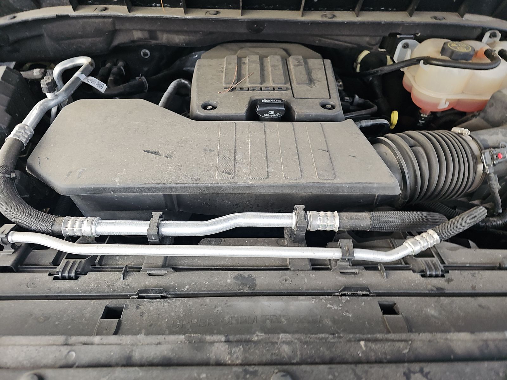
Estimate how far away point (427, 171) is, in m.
0.521
